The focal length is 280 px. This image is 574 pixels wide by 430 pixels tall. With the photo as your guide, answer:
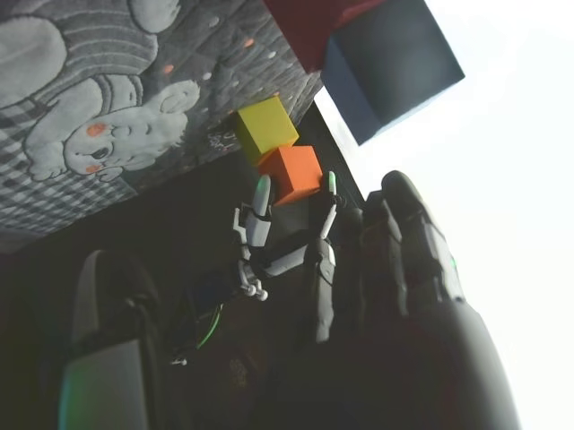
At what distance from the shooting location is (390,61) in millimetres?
158

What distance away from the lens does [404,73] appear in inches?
6.22

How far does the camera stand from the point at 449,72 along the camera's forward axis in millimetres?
159

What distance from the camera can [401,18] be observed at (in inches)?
6.18

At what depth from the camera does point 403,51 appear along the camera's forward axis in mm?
158

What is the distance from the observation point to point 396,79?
0.16 metres
